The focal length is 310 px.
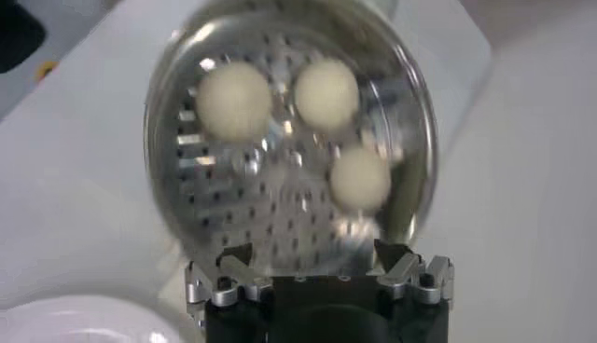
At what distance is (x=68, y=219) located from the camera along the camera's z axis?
0.38 metres

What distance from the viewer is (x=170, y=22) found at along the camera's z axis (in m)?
0.44

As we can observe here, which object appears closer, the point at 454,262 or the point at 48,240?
the point at 48,240

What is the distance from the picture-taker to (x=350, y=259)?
36.6 cm

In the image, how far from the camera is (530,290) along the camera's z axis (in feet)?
1.29

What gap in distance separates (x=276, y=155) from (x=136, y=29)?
280 mm

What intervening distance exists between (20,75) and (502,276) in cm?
111.6

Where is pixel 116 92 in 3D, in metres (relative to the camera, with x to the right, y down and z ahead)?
(-0.247, -0.113, 0.407)

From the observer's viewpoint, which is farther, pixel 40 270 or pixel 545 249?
pixel 545 249

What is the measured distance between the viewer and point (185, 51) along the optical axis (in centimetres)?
28.2

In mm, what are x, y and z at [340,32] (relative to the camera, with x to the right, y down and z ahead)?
(46, -165, 349)

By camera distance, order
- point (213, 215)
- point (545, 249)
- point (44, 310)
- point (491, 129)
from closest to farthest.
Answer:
point (213, 215) < point (44, 310) < point (545, 249) < point (491, 129)

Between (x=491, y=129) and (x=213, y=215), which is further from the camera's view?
(x=491, y=129)

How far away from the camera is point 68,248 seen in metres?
0.38

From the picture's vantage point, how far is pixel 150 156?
228mm

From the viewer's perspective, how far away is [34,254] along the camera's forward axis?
1.204ft

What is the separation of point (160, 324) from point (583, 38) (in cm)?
84.7

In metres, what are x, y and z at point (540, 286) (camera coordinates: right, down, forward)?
(0.305, 0.139, 0.387)

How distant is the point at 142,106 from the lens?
0.42 meters

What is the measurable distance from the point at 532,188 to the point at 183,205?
50.0 cm

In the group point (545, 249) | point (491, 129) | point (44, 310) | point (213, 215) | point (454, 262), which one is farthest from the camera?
point (491, 129)

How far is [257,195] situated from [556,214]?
0.41m

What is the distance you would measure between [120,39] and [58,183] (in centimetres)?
20.4
